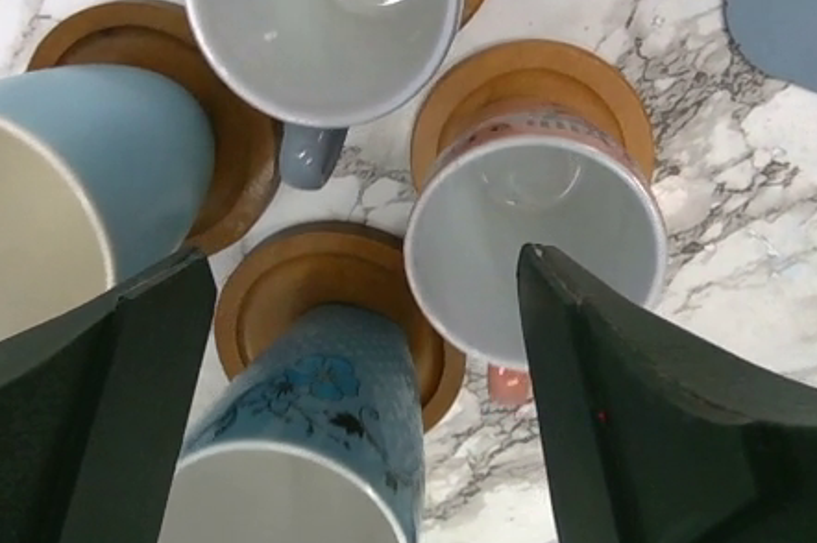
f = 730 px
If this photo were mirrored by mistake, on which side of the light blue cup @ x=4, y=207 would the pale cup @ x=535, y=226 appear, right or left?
Left.
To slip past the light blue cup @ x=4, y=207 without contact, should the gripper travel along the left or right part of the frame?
Right.
